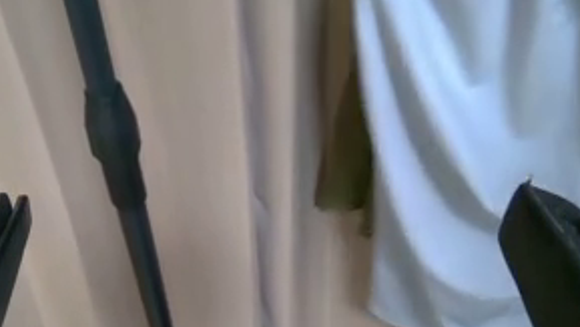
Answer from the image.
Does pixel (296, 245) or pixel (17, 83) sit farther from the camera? pixel (296, 245)
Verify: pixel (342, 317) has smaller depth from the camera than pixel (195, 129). nope
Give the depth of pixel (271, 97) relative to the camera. about 76.3 cm
